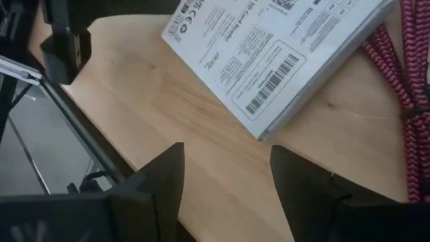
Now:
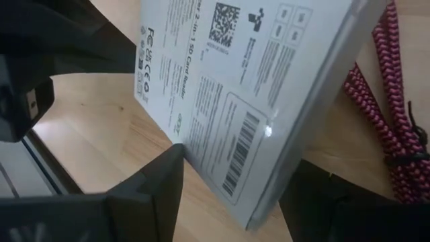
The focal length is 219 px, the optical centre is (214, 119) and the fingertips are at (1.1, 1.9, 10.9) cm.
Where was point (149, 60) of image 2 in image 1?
[198, 7]
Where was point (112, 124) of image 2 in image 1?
[143, 81]
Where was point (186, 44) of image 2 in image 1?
[246, 2]
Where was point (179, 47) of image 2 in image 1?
[237, 2]
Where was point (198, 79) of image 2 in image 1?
[250, 28]
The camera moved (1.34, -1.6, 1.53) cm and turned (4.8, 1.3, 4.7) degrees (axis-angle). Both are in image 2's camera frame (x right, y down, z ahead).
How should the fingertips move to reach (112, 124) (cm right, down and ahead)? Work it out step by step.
In image 1: (143, 81)
Lens distortion: small
Without the rotation = (143, 81) rotated by (-4.8, -1.3, -4.7) degrees = (136, 106)
Parallax in x = 136 - 112 = 24 px
Pixels from centre = 136 - 214 = -78 px
Depth = (focal length * move right - pixels from centre * move ahead) / parallax = (219 * 1.34 - (-78) * 1.53) / 24 = (293.46 - (-119.34)) / 24 = 412.8 / 24 = 17.2 cm
Right of the camera = (x - centre x) * depth / focal length = (112 - 214) * 17.2 / 219 = -8.0 cm
Down from the camera = (y - centre y) * depth / focal length = (124 - 119) * 17.2 / 219 = 0.4 cm
From the fingertips = (right, down, depth) - fingertips = (-8.0, 0.4, 17.2) - (1.1, 1.9, 10.9) = (-9.1, -1.5, 6.3) cm
Would the fingertips close on that exact spot? no
